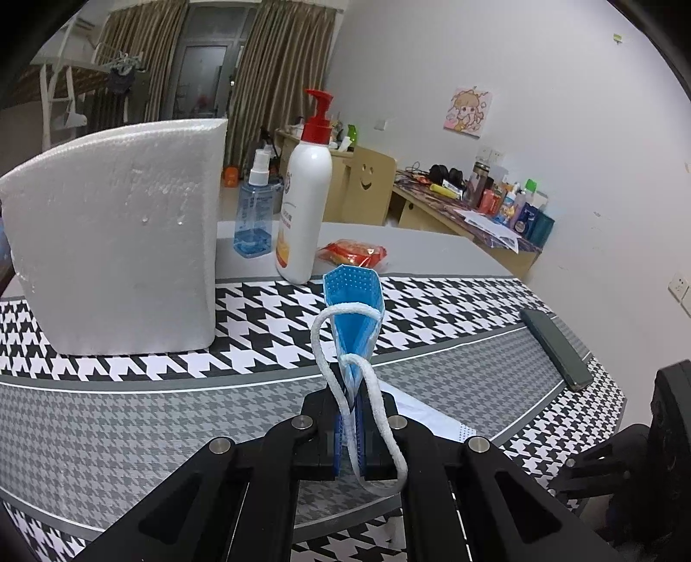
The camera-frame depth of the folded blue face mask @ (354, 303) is 0.082 meters.
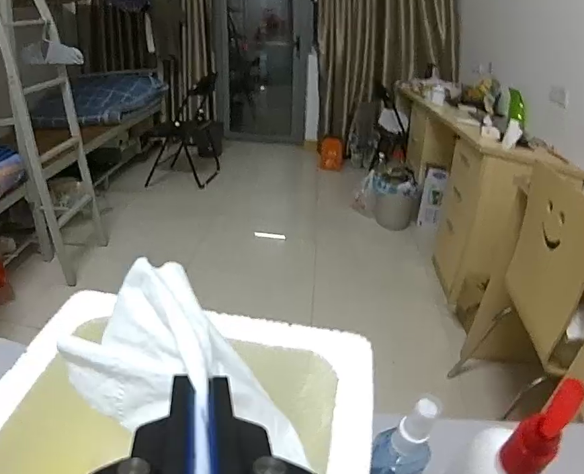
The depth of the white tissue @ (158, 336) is 0.137 meters.
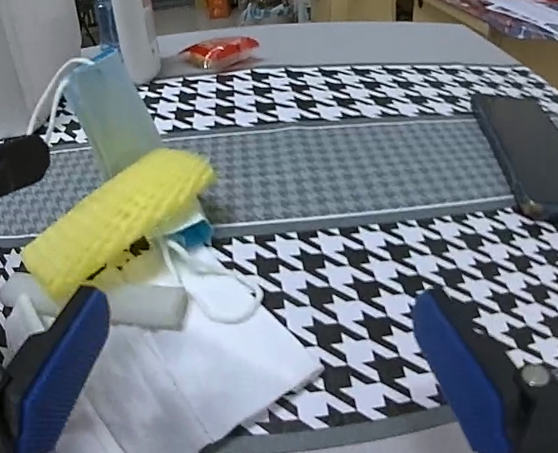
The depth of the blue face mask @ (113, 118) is 0.228 meters.
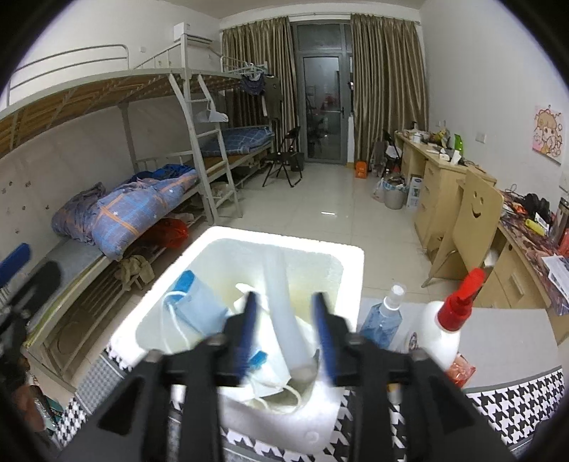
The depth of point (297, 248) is 0.210 meters.
